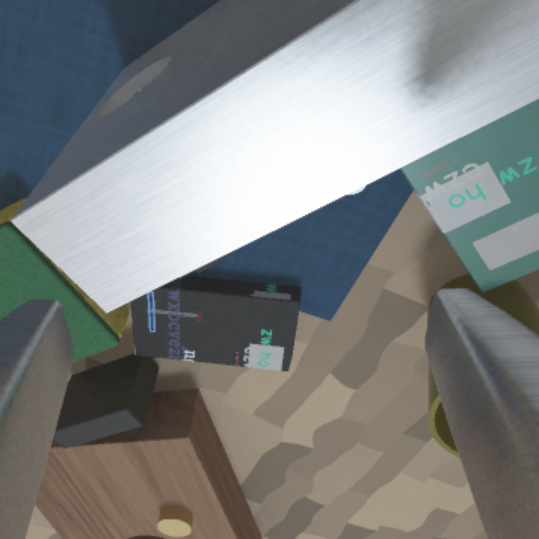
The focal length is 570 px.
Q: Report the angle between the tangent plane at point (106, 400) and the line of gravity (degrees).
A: 0
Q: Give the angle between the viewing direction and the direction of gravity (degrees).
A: 40
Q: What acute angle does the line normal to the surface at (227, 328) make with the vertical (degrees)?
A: 0
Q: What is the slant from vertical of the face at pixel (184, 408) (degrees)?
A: 0
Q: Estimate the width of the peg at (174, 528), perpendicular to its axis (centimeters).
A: 2.6
